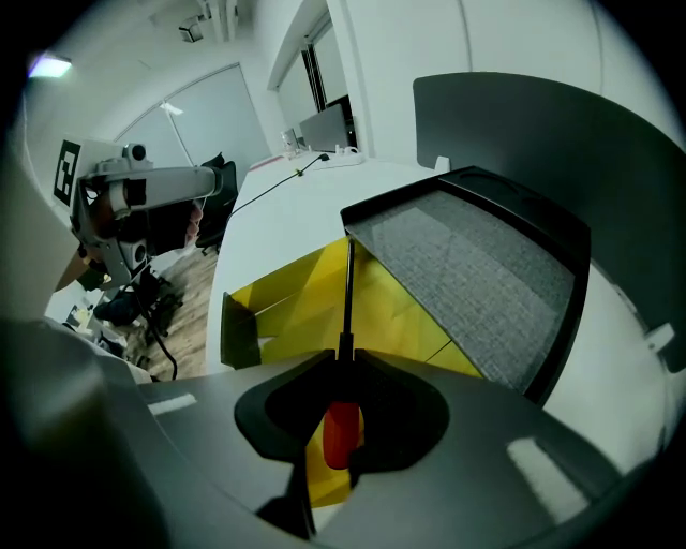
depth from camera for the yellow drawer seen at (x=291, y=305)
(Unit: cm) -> 18.8 cm.
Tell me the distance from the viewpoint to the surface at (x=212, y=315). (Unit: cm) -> 20.7 cm.
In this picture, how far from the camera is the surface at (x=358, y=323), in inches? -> 6.2 in.
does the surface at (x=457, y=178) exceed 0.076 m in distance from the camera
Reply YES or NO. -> YES.
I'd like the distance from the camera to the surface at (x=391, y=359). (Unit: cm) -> 9.0 cm.
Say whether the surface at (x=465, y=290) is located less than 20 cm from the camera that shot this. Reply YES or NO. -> YES.
